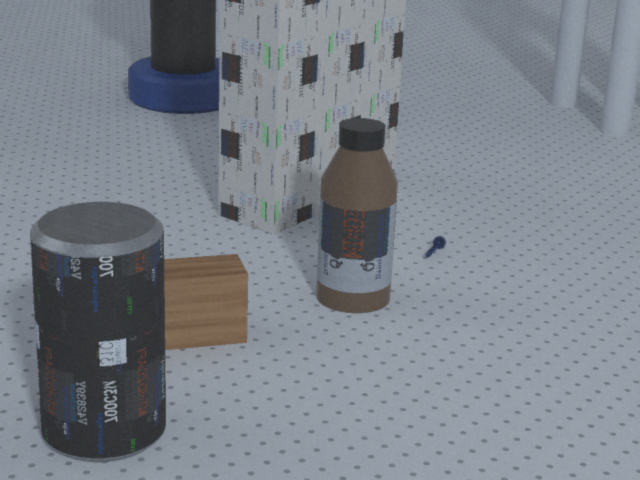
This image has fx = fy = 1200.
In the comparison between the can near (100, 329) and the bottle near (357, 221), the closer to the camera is the can.
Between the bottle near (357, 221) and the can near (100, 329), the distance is 9 inches.
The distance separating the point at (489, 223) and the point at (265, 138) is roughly 8 inches.
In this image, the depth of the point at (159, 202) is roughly 38 inches.
